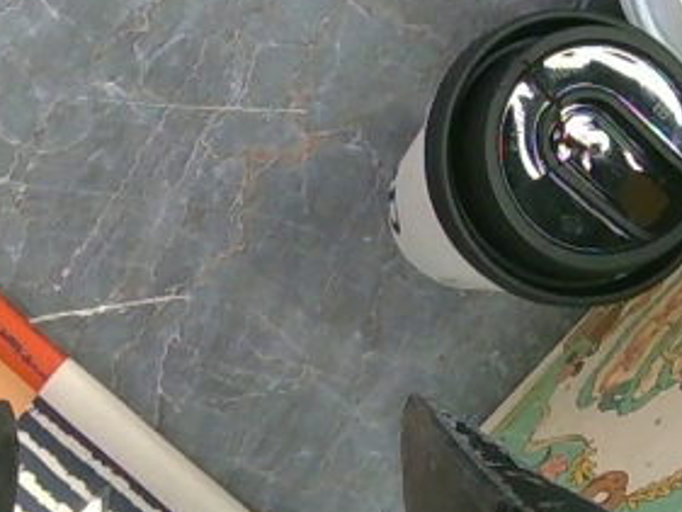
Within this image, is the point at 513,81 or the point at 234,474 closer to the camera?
the point at 513,81

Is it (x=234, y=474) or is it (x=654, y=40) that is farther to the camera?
(x=234, y=474)

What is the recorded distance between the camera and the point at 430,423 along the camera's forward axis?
136 millimetres

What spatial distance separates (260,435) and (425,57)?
6.69 inches

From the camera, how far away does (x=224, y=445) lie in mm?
374

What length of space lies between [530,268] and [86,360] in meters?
0.179

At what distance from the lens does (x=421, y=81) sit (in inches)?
15.92

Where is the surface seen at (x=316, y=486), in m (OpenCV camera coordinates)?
(-0.010, 0.092, 0.380)

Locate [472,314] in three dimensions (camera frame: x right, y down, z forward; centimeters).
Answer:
(5.2, 2.4, 39.8)

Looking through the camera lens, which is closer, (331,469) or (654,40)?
(654,40)

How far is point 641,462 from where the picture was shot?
27.3 centimetres

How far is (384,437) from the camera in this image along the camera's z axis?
15.22 inches

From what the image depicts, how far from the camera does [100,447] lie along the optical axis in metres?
0.354

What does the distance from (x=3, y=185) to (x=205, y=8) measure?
10.9cm

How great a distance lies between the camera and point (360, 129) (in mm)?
398

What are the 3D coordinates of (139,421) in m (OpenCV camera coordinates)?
(-0.078, 0.064, 0.358)

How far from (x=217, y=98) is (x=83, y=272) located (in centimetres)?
8.9

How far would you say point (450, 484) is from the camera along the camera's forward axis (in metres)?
0.120

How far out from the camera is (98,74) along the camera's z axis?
14.95 inches

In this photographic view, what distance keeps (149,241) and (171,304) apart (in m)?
0.027

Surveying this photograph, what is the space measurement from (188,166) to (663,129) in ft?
0.594
